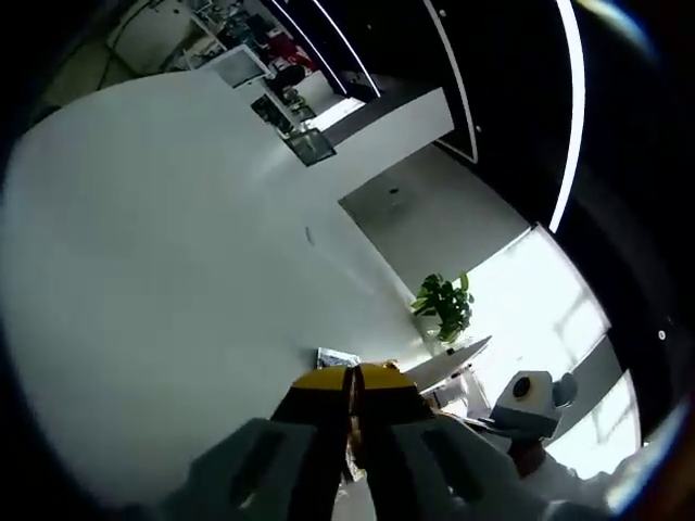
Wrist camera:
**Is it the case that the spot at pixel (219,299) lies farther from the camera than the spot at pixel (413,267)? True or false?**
False

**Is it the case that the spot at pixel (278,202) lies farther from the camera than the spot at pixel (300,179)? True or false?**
False

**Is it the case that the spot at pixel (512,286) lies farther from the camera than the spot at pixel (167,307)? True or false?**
True

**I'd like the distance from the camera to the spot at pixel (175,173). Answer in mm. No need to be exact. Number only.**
176

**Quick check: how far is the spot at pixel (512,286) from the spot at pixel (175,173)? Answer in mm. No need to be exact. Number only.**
2981

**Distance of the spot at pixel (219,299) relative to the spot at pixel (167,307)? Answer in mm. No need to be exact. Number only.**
53

